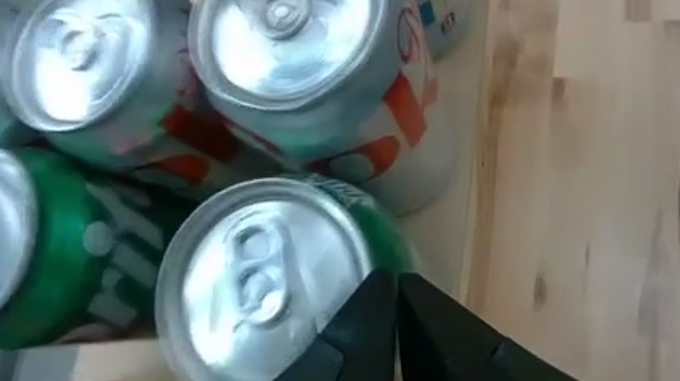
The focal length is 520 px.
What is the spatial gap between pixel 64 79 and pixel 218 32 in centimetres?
5.2

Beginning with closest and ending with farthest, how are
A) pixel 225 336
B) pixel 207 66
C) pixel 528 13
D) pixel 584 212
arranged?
pixel 225 336
pixel 207 66
pixel 584 212
pixel 528 13

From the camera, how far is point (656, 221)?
330 millimetres

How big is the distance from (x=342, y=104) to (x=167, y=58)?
0.057 m

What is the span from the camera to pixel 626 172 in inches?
13.50

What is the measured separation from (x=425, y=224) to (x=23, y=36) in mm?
162

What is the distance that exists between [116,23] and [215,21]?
3.3cm

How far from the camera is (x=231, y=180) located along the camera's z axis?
0.199 m

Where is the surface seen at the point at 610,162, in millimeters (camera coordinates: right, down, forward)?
(183, -19, 348)

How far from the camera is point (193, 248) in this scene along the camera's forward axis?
0.402ft

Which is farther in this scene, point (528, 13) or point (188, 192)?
point (528, 13)

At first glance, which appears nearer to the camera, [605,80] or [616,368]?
[616,368]

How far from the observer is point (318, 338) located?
74mm

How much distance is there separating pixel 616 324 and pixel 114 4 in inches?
12.86

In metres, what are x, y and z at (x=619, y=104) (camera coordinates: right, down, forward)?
(0.193, -0.059, 0.355)

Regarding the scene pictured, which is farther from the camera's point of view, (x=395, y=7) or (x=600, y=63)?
(x=600, y=63)

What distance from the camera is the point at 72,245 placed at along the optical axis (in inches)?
6.12

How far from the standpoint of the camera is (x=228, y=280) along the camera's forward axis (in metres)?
0.116

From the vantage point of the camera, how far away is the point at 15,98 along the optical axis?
0.522 ft

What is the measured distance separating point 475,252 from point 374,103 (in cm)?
25.1

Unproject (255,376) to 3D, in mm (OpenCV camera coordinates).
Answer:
(-18, 39, 109)

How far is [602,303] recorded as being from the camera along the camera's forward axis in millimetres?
328

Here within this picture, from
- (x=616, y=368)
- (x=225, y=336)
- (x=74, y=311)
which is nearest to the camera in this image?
(x=225, y=336)
